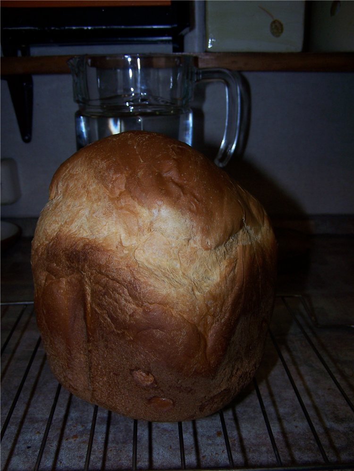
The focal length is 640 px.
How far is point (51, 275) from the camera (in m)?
0.406
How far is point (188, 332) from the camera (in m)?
0.380
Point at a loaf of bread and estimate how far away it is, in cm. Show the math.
Location: (151, 280)
Opposite edges: (125, 133), (177, 418)
Size in the image = √((177 − 125)² + (418 − 133)²) = 290 px
Real size ≈ 17.9 cm
Distance = focal length × real size ÷ size in the image = 640 × 17.9 ÷ 290 = 39.5 cm
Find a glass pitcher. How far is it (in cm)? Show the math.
Location: (147, 97)
Opposite edges: (73, 89), (240, 110)
Size in the image = √((240 − 73)² + (110 − 89)²) = 168 px
Real size ≈ 15.0 cm
Distance = focal length × real size ÷ size in the image = 640 × 15.0 ÷ 168 = 57.1 cm
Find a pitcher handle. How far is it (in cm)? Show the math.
Location: (230, 110)
Opposite edges: (223, 69), (227, 162)
Size in the image = √((227 − 223)² + (162 − 69)²) = 93 px
Real size ≈ 8.7 cm
Distance = focal length × real size ÷ size in the image = 640 × 8.7 ÷ 93 = 59.9 cm
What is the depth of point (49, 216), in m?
0.409
